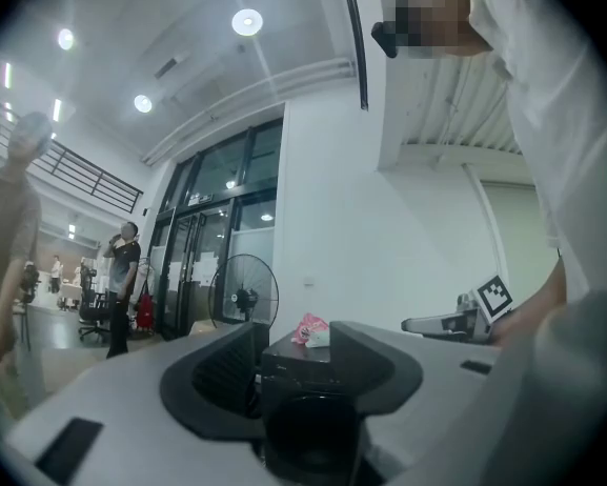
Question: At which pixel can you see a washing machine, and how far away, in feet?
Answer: Not in frame

